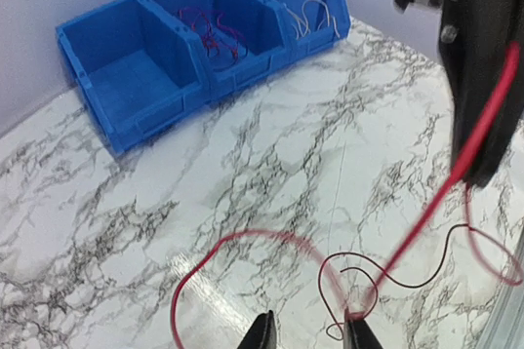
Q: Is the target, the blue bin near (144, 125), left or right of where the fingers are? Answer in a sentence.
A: Relative to the end effector, the blue bin near (144, 125) falls on the left.
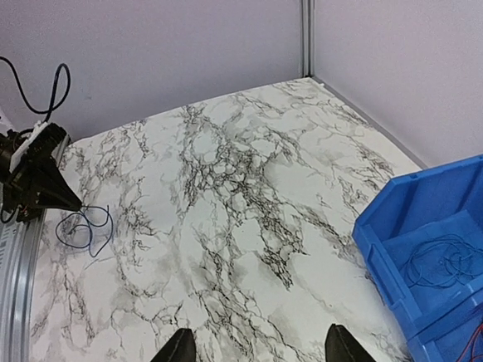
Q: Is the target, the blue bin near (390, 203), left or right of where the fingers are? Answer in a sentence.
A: Relative to the end effector, the blue bin near (390, 203) falls on the right.
